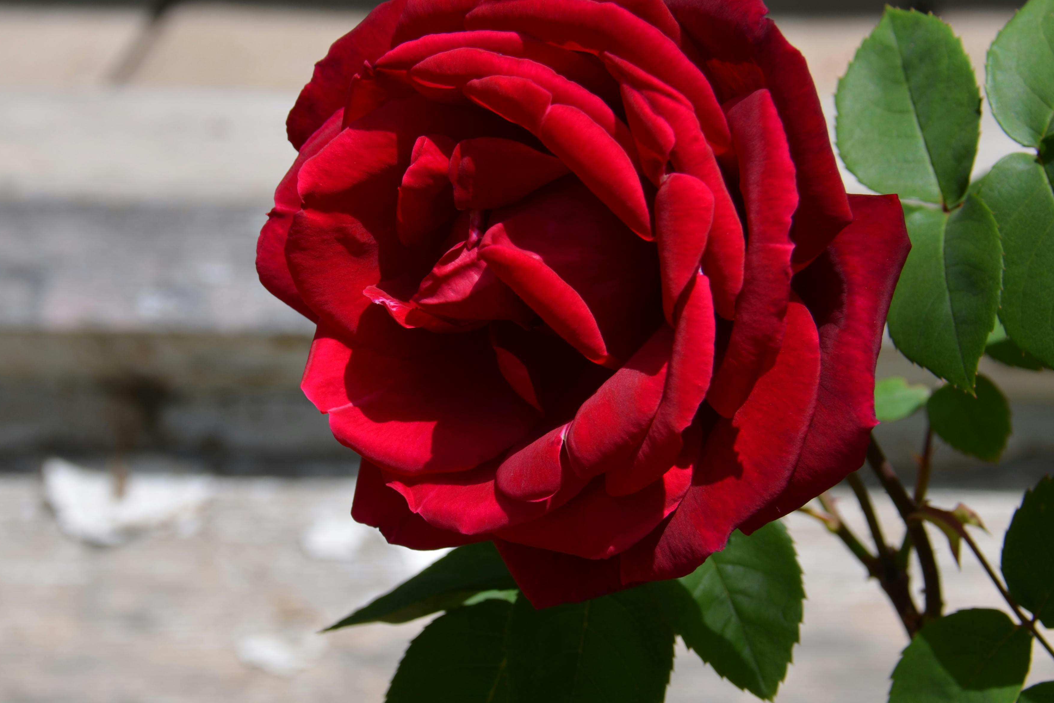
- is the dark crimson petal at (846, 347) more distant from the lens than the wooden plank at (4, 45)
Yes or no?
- no
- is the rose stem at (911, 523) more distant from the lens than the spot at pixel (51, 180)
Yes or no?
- no
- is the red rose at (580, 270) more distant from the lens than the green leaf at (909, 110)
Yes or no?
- no
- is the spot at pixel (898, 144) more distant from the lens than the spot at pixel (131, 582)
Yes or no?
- no
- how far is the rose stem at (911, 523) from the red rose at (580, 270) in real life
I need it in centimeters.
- 9.8 cm
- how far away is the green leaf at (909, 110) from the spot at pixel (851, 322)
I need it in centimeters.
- 7.1 cm
